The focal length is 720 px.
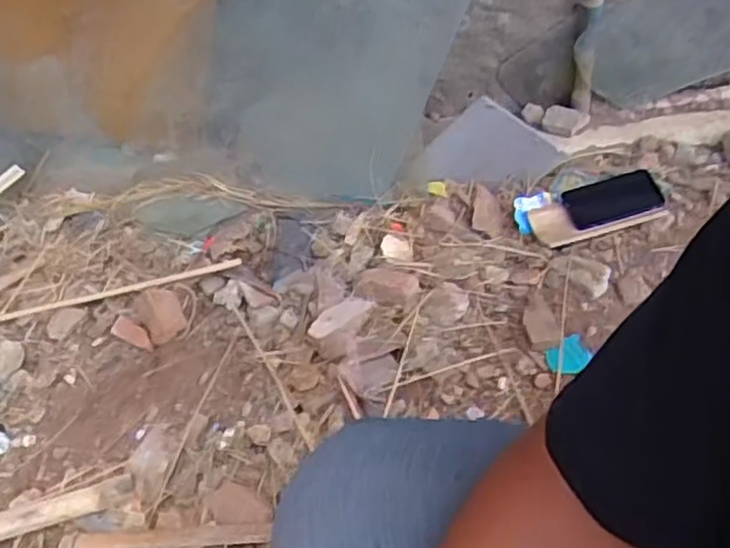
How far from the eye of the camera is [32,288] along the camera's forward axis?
1.09 m

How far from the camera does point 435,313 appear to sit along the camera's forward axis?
39.77 inches

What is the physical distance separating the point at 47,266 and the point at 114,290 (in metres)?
0.12

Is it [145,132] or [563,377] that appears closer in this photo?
[563,377]

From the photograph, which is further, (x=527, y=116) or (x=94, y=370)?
(x=527, y=116)

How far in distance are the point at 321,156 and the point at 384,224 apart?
0.21 metres

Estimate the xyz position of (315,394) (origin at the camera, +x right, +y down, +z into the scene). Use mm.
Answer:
(-63, 154, 921)

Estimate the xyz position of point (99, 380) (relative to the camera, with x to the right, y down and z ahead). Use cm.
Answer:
(-37.6, 15.2, 102.5)

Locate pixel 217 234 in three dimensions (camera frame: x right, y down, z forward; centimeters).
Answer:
(-23.7, -6.4, 115.7)

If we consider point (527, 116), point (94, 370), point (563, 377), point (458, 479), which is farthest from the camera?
point (527, 116)

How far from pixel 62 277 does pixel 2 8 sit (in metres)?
0.41

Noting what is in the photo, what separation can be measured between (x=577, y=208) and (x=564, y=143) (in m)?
0.14

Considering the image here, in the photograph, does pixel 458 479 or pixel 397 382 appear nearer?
pixel 458 479

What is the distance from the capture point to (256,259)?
3.787ft

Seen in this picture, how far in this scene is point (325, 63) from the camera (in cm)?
111.3

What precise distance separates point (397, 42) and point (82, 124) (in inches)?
21.15

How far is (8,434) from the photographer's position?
3.178ft

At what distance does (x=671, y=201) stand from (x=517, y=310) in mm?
311

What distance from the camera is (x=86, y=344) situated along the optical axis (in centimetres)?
106.1

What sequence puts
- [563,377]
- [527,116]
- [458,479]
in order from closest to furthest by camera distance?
[458,479], [563,377], [527,116]

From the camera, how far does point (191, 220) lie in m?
1.16

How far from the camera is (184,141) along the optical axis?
1.21 meters

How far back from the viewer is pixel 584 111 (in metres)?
1.18
